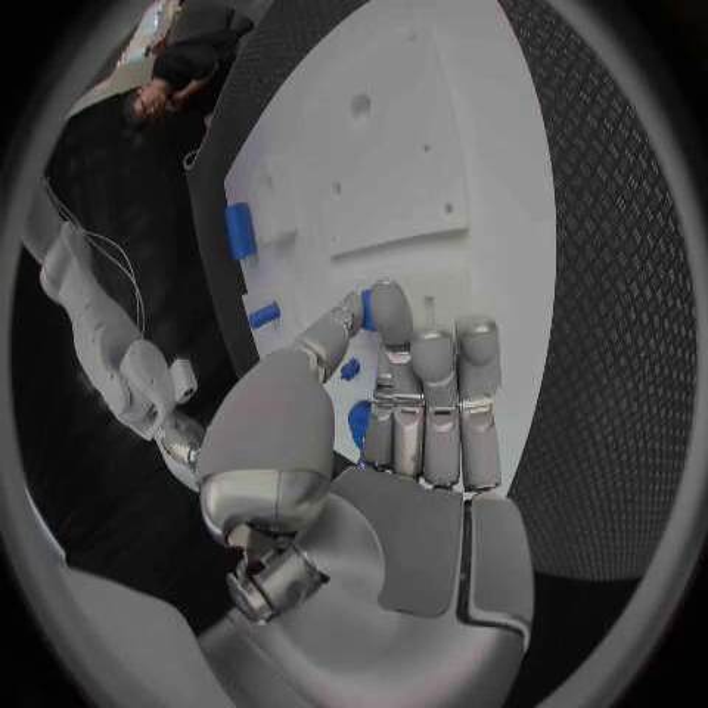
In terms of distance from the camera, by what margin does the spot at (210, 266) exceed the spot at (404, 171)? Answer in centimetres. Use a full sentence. The spot at (210, 266) sits deeper in the scene than the spot at (404, 171), by 36 centimeters.
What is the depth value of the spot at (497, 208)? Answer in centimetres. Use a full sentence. The spot at (497, 208) is at a depth of 8 centimeters.
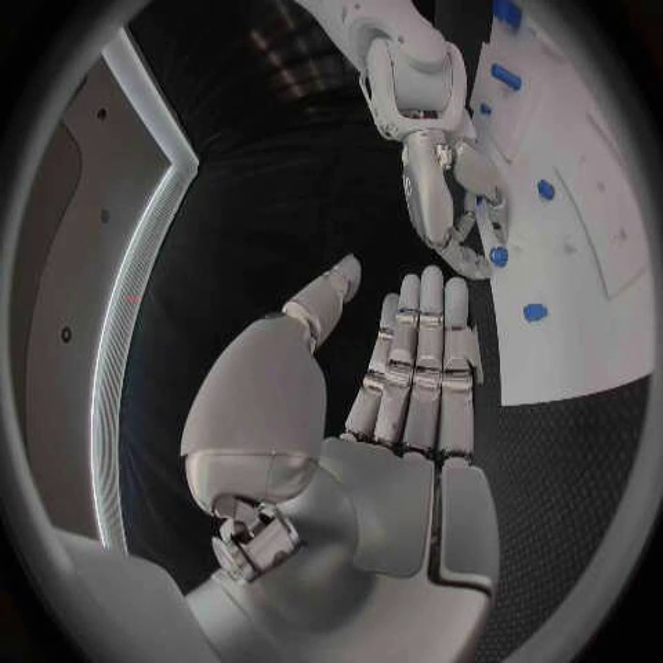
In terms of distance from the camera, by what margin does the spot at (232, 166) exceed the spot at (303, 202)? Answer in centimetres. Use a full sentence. The spot at (232, 166) sits deeper in the scene than the spot at (303, 202), by 26 centimeters.
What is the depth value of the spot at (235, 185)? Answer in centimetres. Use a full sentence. The spot at (235, 185) is at a depth of 102 centimeters.
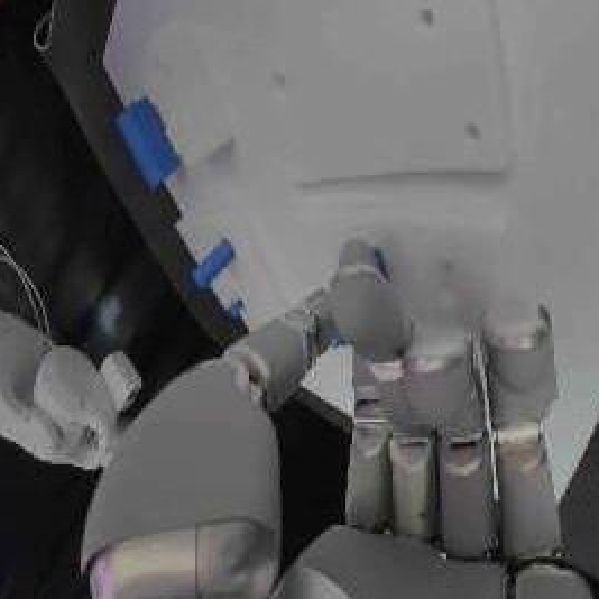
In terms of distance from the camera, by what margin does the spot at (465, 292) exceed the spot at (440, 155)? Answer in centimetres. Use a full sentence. The spot at (465, 292) sits deeper in the scene than the spot at (440, 155), by 2 centimeters.
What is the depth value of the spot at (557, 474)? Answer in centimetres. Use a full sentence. The spot at (557, 474) is at a depth of 13 centimeters.
